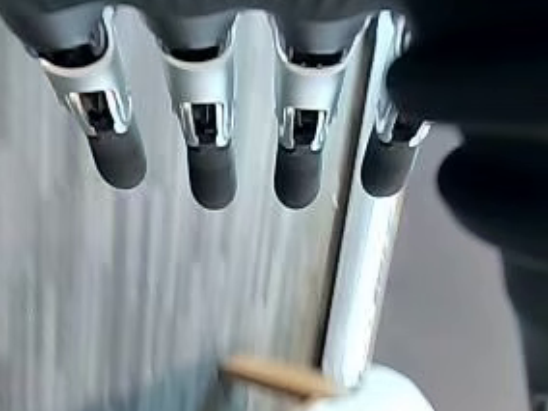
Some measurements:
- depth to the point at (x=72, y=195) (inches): 29.6
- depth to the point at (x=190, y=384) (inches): 42.8
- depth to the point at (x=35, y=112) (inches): 27.0
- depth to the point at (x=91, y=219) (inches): 30.9
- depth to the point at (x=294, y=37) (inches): 5.5
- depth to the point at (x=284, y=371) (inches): 50.5
